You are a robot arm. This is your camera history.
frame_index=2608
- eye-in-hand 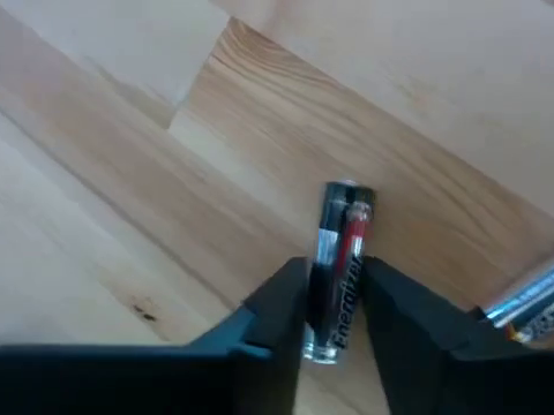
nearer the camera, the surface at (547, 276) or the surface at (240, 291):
the surface at (547, 276)
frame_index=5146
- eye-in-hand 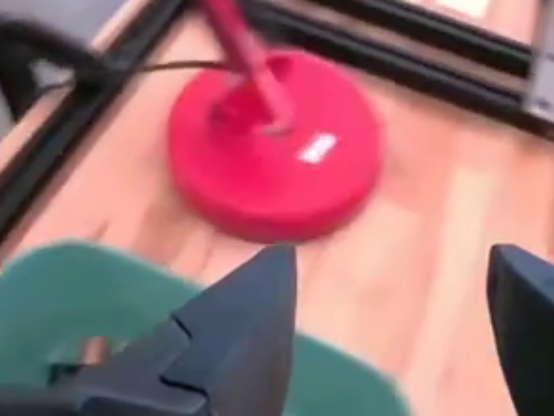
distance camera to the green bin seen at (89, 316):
33cm
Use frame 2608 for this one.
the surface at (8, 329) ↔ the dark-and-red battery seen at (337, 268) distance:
13cm
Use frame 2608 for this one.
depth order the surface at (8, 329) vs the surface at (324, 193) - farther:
the surface at (8, 329)
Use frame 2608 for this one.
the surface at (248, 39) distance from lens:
11cm
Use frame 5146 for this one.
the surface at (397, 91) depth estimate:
44cm
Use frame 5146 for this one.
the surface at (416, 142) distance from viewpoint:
42cm
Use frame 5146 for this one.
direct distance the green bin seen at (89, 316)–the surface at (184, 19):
23cm
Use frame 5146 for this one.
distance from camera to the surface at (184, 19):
45cm
